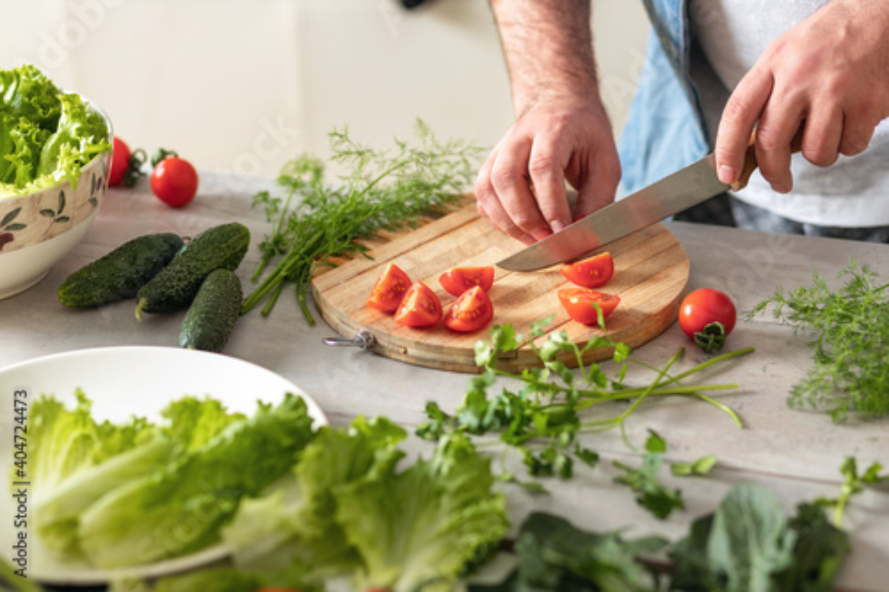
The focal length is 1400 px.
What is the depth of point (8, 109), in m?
1.052
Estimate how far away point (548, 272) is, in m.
1.040
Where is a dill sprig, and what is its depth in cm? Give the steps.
Location: (352, 205)
Endpoints: (242, 306), (470, 144)
Apparent span = √((470 - 242)² + (306 - 144)²) = 280 px
Actual span ≈ 22.4 cm
Depth = focal length · actual span / apparent span = 1400 · 22.4 / 280 = 112.0 cm
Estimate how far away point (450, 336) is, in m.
0.960
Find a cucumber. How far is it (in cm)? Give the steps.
Location: (120, 271)
Endpoints: (59, 301), (180, 239)
Apparent span = √((180 - 59)² + (301 - 239)²) = 136 px
Actual span ≈ 9.8 cm
Depth = focal length · actual span / apparent span = 1400 · 9.8 / 136 = 100.9 cm
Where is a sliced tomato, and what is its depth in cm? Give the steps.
Location: (587, 304)
Endpoints: (559, 299), (616, 306)
Apparent span = √((616 - 559)² + (306 - 299)²) = 57 px
Actual span ≈ 3.9 cm
Depth = focal length · actual span / apparent span = 1400 · 3.9 / 57 = 95.8 cm
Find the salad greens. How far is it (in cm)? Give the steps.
Location: (152, 475)
Endpoints: (34, 500), (312, 436)
Apparent span = √((312 - 34)² + (500 - 436)²) = 285 px
Actual span ≈ 15.6 cm
Depth = focal length · actual span / apparent span = 1400 · 15.6 / 285 = 76.6 cm
